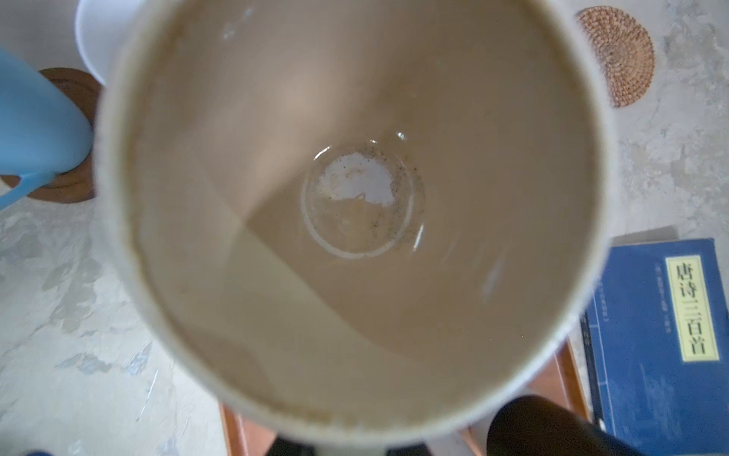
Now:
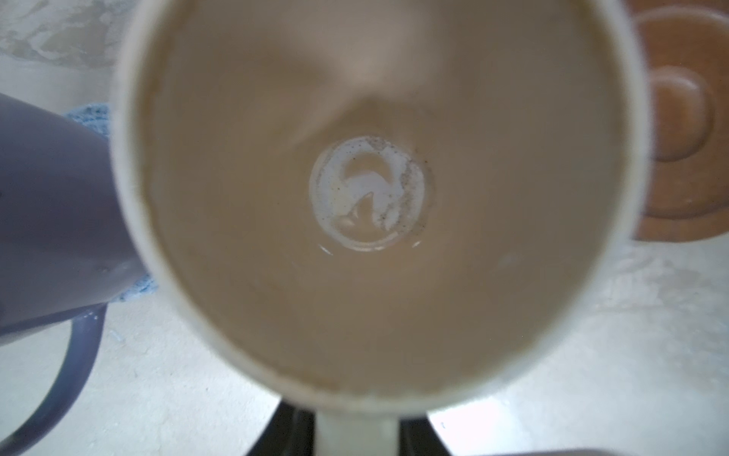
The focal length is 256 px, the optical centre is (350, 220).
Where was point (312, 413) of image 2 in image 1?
on the gripper
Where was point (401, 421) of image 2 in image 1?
on the gripper
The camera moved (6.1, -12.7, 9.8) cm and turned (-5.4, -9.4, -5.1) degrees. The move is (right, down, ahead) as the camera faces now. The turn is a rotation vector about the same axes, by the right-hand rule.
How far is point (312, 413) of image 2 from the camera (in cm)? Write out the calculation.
Match in image 1: it moves with the camera, so can't triangulate
Estimated depth ≈ 5.9 cm
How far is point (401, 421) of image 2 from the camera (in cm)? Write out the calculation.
Match in image 1: it moves with the camera, so can't triangulate
Estimated depth ≈ 5.8 cm
